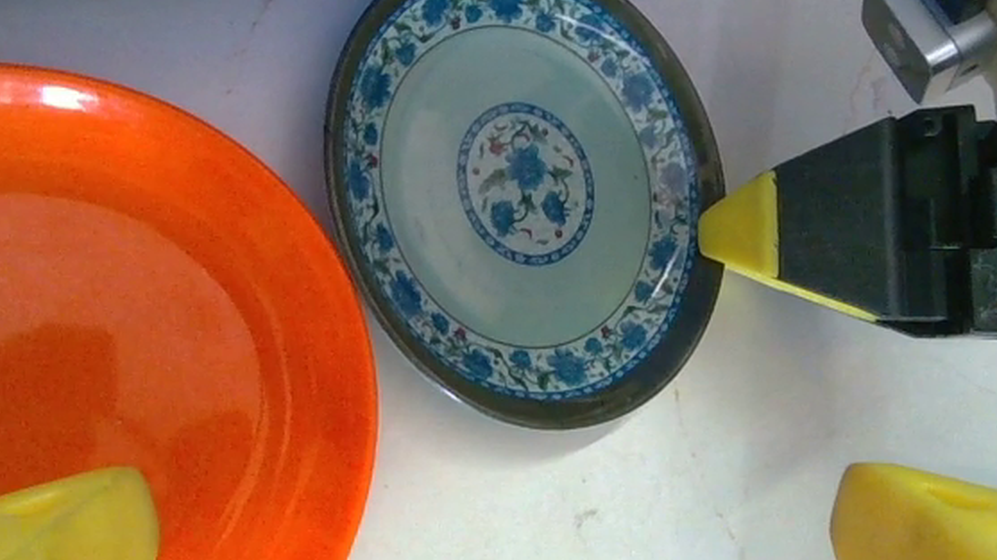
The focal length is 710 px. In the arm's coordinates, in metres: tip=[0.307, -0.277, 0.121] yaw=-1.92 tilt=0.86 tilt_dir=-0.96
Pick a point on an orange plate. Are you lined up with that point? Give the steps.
Orange plate: pixel (127, 296)
Going straight down, the gripper lands at: (283, 458)
Offset right in the picture ≈ -0.037 m
Offset up in the picture ≈ 0.038 m
Picture right, in the arm's axes = (cos(yaw), sin(yaw)) = (cos(-1.92), sin(-1.92)) = (-0.342, -0.940)
Picture up, in the arm's axes = (-sin(yaw), cos(yaw)) = (0.940, -0.342)
Move = offset right × picture right + offset up × picture up = -0.037 × (-0.342, -0.940) + 0.038 × (0.940, -0.342) = (0.048, 0.022) m
Goal = tip + move = (0.307, -0.277) + (0.048, 0.022) = (0.355, -0.255) m
Distance to move = √(0.048² + 0.022²) = 0.053 m
Lined up (within 0.02 m)? 0.053 ≥ 0.02, so no
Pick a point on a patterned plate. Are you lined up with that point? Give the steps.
Patterned plate: pixel (521, 156)
Going straight down, the gripper lands at: (283, 458)
Offset right in the picture ≈ 0.075 m
Offset up in the picture ≈ 0.090 m
Picture right, in the arm's axes = (cos(yaw), sin(yaw)) = (cos(-1.92), sin(-1.92)) = (-0.342, -0.940)
Picture up, in the arm's axes = (-sin(yaw), cos(yaw)) = (0.940, -0.342)
Move = offset right × picture right + offset up × picture up = 0.075 × (-0.342, -0.940) + 0.090 × (0.940, -0.342) = (0.059, -0.101) m
Goal = tip + move = (0.307, -0.277) + (0.059, -0.101) = (0.366, -0.378) m
Distance to move = √(0.059² + (-0.101)²) = 0.117 m
Lined up (within 0.02 m)? 0.117 ≥ 0.02, so no
